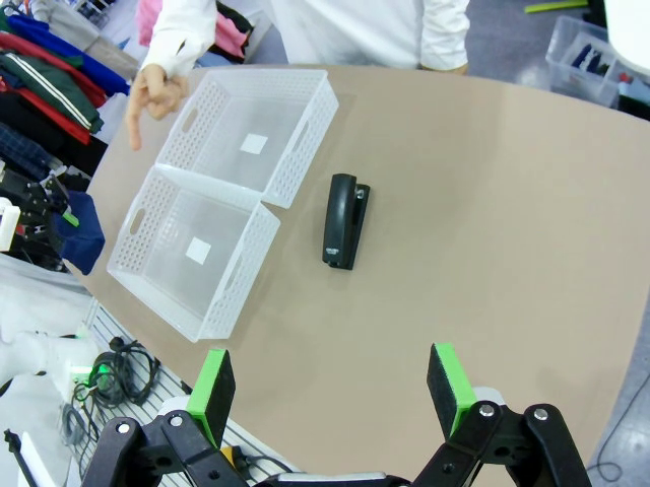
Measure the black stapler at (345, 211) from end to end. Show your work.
Actual span ≈ 11.4 cm
Endpoints: (336, 266), (352, 176)
Span in the image = √((352 - 336)² + (266 - 176)²) = 91 px
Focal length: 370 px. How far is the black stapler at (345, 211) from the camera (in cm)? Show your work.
Depth = focal length × actual span / span in the image = 370 × 11.4 / 91 = 46.4 cm
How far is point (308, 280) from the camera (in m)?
0.50
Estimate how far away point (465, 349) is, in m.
0.39
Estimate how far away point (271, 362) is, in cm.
48.4
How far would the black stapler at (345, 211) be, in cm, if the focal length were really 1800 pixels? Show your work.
Depth = focal length × actual span / span in the image = 1800 × 11.4 / 91 = 225.5 cm
